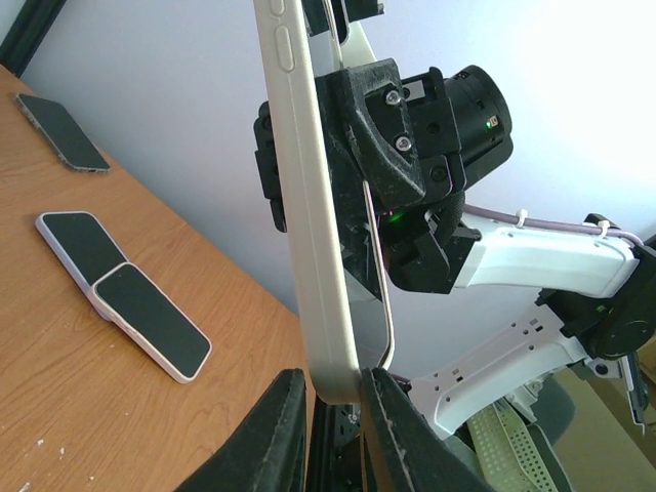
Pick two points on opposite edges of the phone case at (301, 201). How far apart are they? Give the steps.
Physical span ≈ 1.2 cm
Edges: (283, 204), (332, 197)
Span in the image = √((332 - 283)² + (204 - 197)²) = 49 px
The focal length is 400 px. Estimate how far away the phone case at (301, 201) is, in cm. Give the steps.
Distance = focal length · physical span / span in the image = 400 · 1.2 / 49 = 9.8 cm
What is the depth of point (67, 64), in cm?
65.4
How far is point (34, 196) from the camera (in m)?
0.479
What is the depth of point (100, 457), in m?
0.336
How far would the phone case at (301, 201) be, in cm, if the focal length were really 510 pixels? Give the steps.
Distance = focal length · physical span / span in the image = 510 · 1.2 / 49 = 12.5 cm
